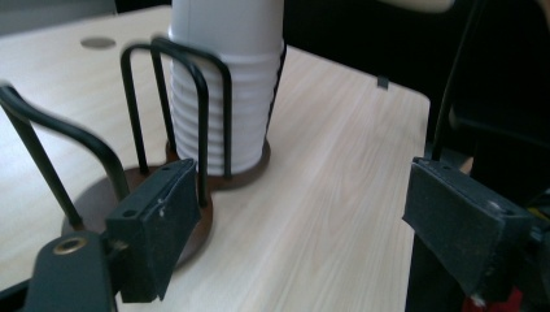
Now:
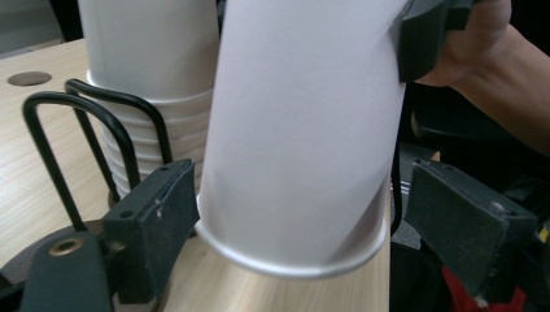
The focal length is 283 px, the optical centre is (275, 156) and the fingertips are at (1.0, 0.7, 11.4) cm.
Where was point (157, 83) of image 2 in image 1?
[231, 41]
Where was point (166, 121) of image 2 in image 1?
[233, 79]
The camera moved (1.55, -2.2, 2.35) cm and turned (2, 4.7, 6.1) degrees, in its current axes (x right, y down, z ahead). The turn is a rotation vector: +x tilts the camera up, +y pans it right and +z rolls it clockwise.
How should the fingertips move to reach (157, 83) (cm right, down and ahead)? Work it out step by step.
In image 1: (231, 41)
Lens distortion: small
Without the rotation = (231, 41) rotated by (-2, -4.7, -6.1) degrees = (196, 57)
Disparity in x = 196 − 157 = 39 px
Pixels from centre = 196 − 275 = -79 px
Depth = (focal length × move right − pixels from centre × move ahead) ÷ disparity = (283 × 1.55 − (-79) × 2.35) ÷ 39 = (438.65 − (-185.65)) ÷ 39 = 624.3 ÷ 39 = 16.0 cm
Right of the camera = (x − centre x) × depth ÷ focal length = (157 − 275) × 16.0 ÷ 283 = -6.7 cm
Down from the camera = (y − centre y) × depth ÷ focal length = (83 − 156) × 16.0 ÷ 283 = -4.1 cm
Offset = (right, down, depth) − fingertips = (-6.7, -4.1, 16.0) − (1.0, 0.7, 11.4) = (-7.7, -4.8, 4.6) cm
Between the fingers? no
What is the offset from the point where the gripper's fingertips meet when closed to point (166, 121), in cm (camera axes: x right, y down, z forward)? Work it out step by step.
In image 1: (233, 79)
Lens distortion: small
Without the rotation = (233, 79) rotated by (-2, -4.7, -6.1) degrees = (202, 94)
Disparity in x = 202 − 166 = 36 px
Pixels from centre = 202 − 275 = -73 px
Depth = (focal length × move right − pixels from centre × move ahead) ÷ disparity = (283 × 1.55 − (-73) × 2.35) ÷ 36 = (438.65 − (-171.55)) ÷ 36 = 610.2 ÷ 36 = 17.0 cm
Right of the camera = (x − centre x) × depth ÷ focal length = (166 − 275) × 17.0 ÷ 283 = -6.5 cm
Down from the camera = (y − centre y) × depth ÷ focal length = (121 − 156) × 17.0 ÷ 283 = -2.1 cm
Offset = (right, down, depth) − fingertips = (-6.5, -2.1, 17.0) − (1.0, 0.7, 11.4) = (-7.5, -2.8, 5.6) cm
Between the fingers? no
